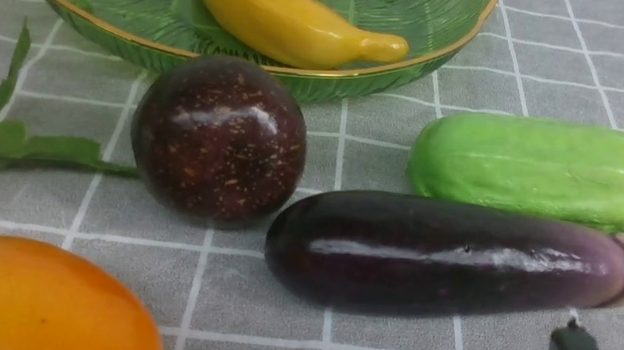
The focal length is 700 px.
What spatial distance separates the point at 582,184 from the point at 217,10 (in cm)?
20.4

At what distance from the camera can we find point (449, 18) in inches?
15.45

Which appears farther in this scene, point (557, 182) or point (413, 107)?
point (413, 107)

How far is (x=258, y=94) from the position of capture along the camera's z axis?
250 mm

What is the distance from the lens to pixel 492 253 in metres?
0.24

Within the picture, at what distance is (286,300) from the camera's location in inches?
10.10

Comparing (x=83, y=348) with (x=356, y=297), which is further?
(x=356, y=297)

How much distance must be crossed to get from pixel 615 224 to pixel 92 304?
19.9 centimetres

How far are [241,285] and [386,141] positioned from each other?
0.11 m

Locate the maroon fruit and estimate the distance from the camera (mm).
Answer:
(220, 140), 245 mm

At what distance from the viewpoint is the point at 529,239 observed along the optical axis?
247 mm

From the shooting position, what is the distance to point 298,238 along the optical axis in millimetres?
238

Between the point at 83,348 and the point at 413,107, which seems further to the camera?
the point at 413,107

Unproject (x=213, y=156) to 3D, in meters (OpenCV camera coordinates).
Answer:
(-0.034, -0.006, 0.246)

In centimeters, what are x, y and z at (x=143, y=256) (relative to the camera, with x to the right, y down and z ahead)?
(-6.2, 3.0, 26.6)

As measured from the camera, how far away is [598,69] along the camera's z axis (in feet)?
1.33

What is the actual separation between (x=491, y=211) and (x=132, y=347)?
5.44 inches

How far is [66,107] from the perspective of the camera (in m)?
0.33
